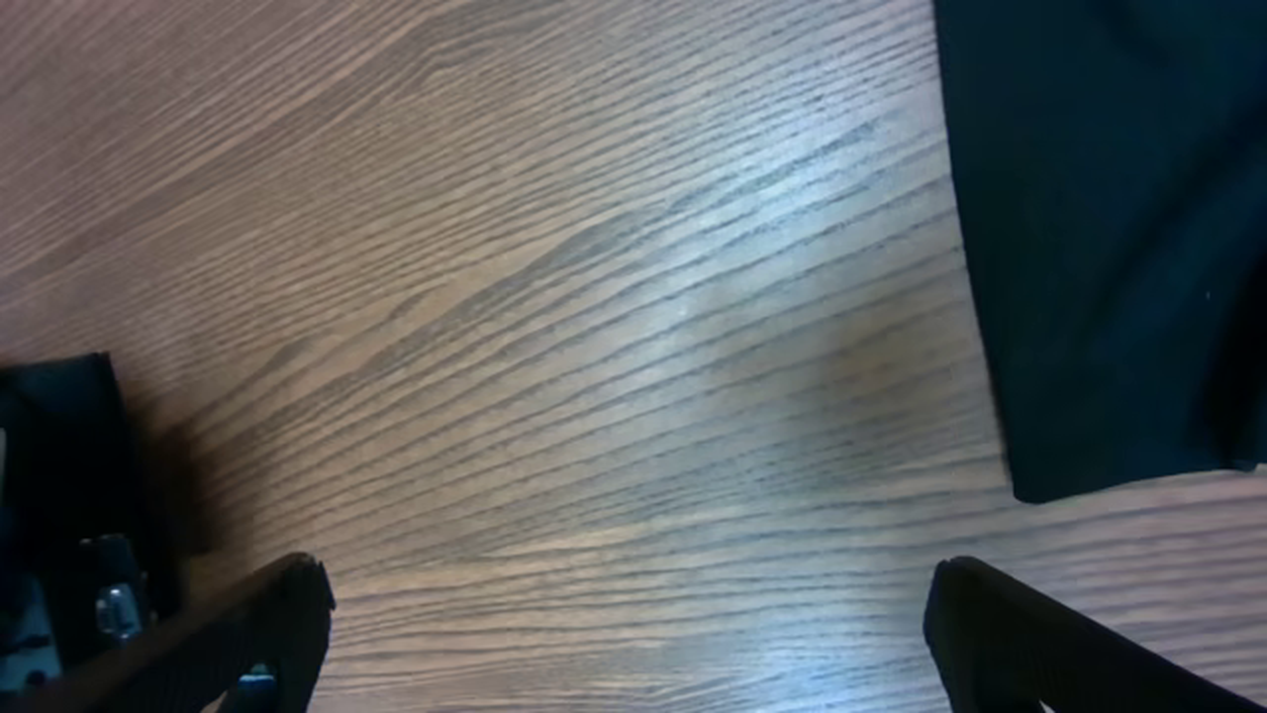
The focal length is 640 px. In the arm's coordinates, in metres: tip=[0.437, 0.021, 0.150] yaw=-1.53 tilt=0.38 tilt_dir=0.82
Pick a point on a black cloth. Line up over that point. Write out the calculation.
Black cloth: pixel (1105, 90)
Where the gripper would land: (742, 382)
Offset right in the image ≈ 0.108 m
Offset up in the image ≈ 0.099 m
Image right, in the arm's axes = (cos(yaw), sin(yaw)) = (cos(-1.53), sin(-1.53)) = (0.041, -0.999)
Image up, in the arm's axes = (-sin(yaw), cos(yaw)) = (0.999, 0.041)
Move = offset right × image right + offset up × image up = 0.108 × (0.041, -0.999) + 0.099 × (0.999, 0.041) = (0.103, -0.104) m
Target = tip + move = (0.437, 0.021) + (0.103, -0.104) = (0.540, -0.083) m
Length of the move = √(0.103² + (-0.104)²) = 0.146 m
Lined up already (within 0.02 m)? 0.146 ≥ 0.02, so no
